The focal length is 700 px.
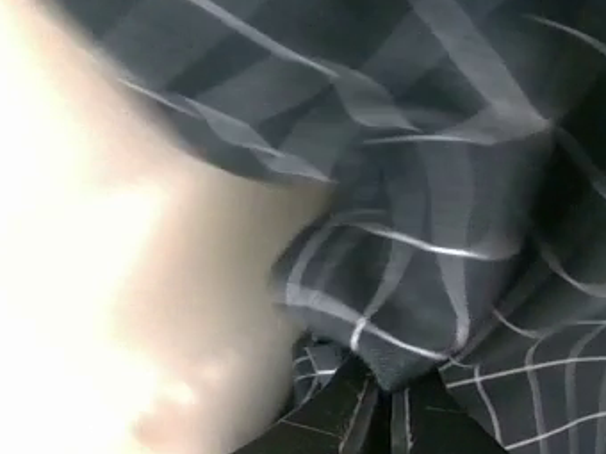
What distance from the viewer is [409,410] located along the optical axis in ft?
0.313

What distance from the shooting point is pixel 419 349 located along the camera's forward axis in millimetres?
114

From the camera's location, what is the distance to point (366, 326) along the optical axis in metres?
0.115

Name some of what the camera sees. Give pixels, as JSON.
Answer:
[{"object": "pillowcase", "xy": [549, 137]}]

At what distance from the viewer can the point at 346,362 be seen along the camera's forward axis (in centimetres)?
11.8
